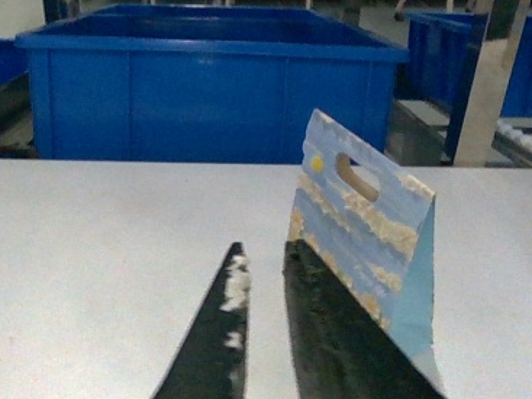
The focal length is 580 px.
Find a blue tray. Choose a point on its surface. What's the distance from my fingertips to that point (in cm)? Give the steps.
Where the fingertips would meet: at (266, 263), depth: about 10.0 cm
Blue tray: at (123, 74), depth: about 71.1 cm
Forward = object depth - fingertip depth = 71.1 - 10.0 = 61.1 cm
Right of the fingertips: about -12.1 cm
Down from the fingertips: about -9.2 cm
Straight-line distance = sqrt(forward^2 + right^2 + down^2) = sqrt(61.1^2 + (-12.1)^2 + (-9.2)^2) = 63.0 cm
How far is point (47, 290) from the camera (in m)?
0.487
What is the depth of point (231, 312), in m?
0.079
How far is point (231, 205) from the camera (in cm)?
60.0
